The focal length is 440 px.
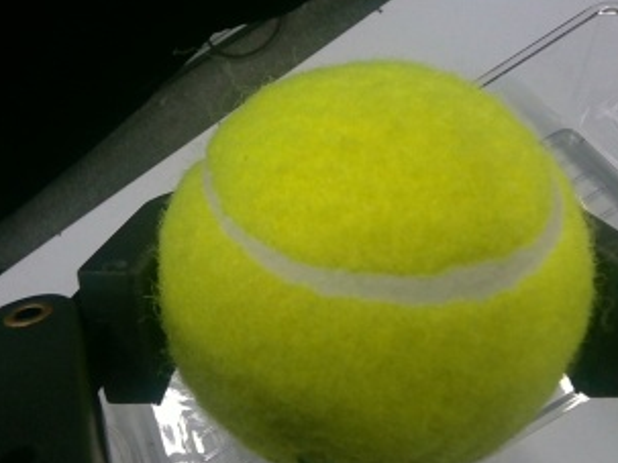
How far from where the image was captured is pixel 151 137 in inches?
46.21

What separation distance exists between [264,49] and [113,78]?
1.259ft

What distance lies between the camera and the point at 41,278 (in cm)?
28.2

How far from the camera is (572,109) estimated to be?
214mm

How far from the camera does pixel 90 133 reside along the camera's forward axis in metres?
1.15

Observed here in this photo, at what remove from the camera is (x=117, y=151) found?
1192mm

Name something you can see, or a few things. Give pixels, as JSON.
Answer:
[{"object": "ball", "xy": [378, 262]}]

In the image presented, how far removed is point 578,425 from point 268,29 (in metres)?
1.22

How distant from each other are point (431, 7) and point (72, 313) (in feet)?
0.91

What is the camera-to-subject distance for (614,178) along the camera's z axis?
197mm

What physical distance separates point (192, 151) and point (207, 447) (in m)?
0.17

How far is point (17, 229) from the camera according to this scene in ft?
3.96

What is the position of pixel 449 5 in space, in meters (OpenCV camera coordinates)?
(0.087, -0.139, 0.267)

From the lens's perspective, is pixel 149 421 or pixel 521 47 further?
pixel 521 47

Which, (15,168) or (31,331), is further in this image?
(15,168)

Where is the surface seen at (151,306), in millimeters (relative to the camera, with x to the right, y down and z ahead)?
(-27, 13, 76)

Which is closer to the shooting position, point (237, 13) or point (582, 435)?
point (582, 435)

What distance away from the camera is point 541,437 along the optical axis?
173 millimetres
